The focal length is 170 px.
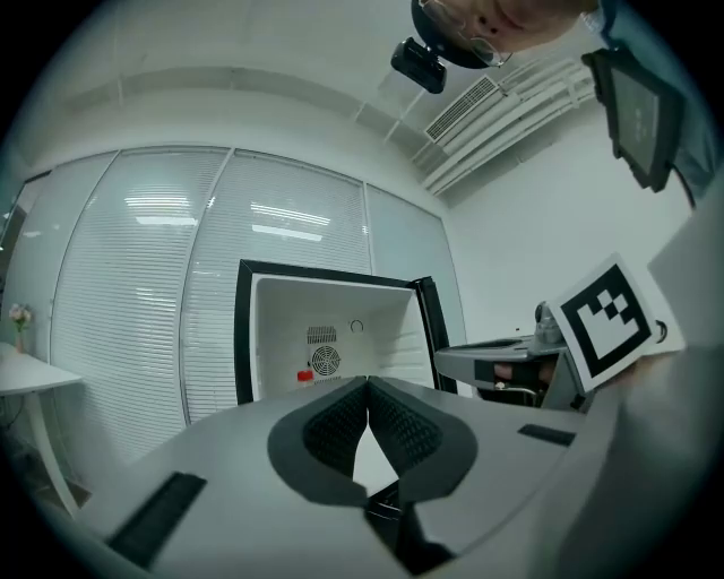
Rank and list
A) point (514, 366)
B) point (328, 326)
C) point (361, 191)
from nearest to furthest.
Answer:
point (514, 366) → point (328, 326) → point (361, 191)

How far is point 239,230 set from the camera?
81.0 centimetres

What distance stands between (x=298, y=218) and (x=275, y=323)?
2.738 feet

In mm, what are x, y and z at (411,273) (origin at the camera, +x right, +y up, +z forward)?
(389, 135, 1403)

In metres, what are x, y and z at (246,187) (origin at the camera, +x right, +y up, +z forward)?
(-0.766, 0.659, 0.873)

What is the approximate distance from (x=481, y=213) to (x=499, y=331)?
4.544 ft

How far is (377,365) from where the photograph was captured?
0.532 meters

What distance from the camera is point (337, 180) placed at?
1269 mm

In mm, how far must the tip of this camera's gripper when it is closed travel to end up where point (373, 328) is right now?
469

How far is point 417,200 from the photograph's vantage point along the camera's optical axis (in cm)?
175.9

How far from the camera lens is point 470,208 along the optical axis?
73.27 inches

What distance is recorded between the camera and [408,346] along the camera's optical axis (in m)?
0.447

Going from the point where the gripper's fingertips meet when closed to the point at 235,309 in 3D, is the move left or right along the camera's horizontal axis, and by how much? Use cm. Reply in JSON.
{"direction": "left", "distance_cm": 19.2}

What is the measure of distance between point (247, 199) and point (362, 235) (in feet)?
2.689

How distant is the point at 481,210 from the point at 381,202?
4.243ft

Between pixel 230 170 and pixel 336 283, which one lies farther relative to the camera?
pixel 230 170

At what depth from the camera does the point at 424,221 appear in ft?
5.707

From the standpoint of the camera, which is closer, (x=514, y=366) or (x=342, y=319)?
(x=514, y=366)

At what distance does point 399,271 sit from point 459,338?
95.2 cm

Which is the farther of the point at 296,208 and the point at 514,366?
the point at 296,208

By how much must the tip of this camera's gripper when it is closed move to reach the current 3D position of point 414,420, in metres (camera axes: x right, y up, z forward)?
(0.014, -0.005, -0.046)

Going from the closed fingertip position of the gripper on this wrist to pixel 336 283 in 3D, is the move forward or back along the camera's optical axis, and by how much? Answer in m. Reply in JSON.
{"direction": "forward", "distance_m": 0.210}

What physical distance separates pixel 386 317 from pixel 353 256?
0.720 metres

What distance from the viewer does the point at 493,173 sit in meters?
1.557

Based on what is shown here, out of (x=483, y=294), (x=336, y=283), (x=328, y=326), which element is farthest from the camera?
(x=483, y=294)

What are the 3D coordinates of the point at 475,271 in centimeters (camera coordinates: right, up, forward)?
(127.4, 19.9, 176.4)

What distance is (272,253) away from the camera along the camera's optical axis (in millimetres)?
882
